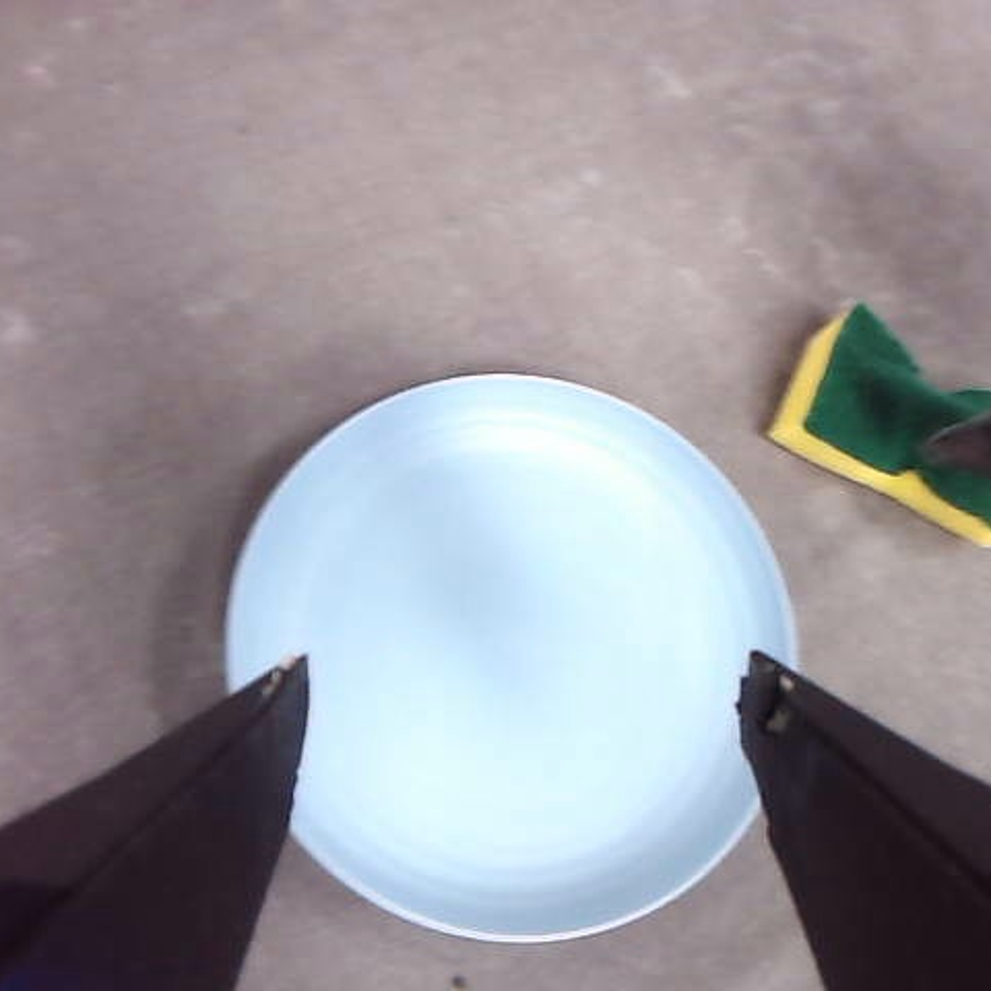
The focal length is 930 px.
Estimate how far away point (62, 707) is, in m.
0.327
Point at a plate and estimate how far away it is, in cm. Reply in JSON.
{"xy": [510, 651], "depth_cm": 35.3}
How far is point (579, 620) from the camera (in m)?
0.361
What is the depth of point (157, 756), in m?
0.100
